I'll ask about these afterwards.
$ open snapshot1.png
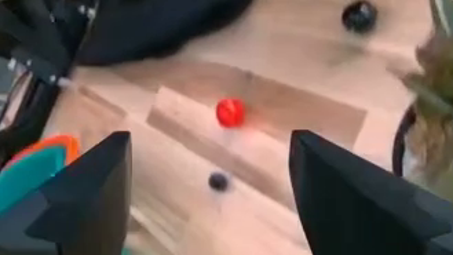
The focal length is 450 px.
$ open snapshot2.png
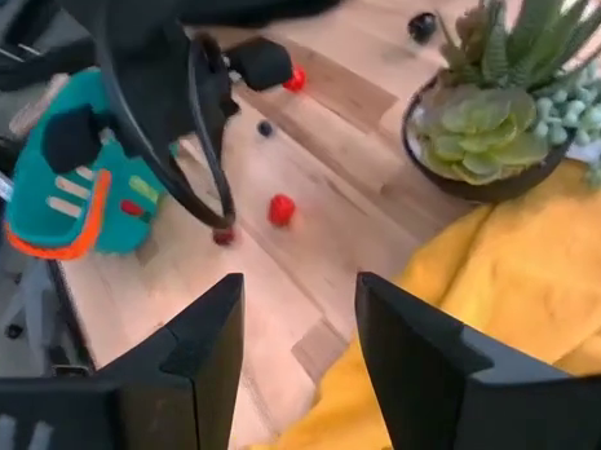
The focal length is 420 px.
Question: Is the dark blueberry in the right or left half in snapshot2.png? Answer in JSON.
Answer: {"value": "right"}

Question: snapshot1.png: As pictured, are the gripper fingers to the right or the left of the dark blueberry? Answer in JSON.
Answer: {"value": "left"}

